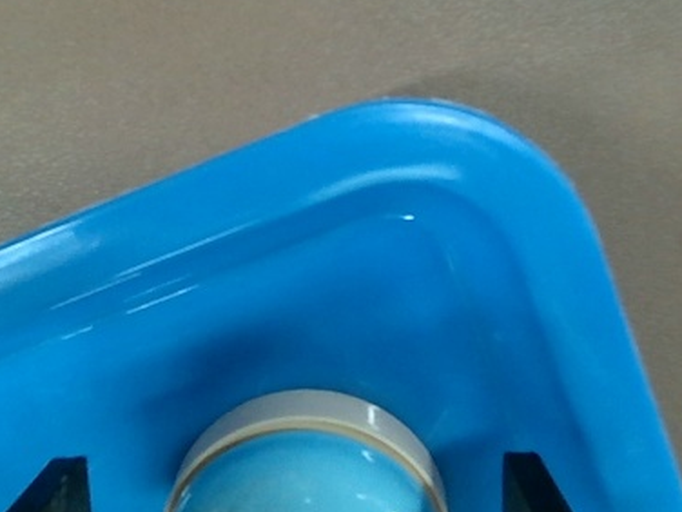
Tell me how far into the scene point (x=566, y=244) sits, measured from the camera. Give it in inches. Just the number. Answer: 4.8
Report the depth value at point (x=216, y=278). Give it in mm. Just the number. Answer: 156
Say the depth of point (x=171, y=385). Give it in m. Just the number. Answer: 0.161
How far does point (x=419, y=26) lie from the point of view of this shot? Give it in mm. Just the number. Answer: 145
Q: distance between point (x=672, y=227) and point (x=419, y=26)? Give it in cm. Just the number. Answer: 7.1
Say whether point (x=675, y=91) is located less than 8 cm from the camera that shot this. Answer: no
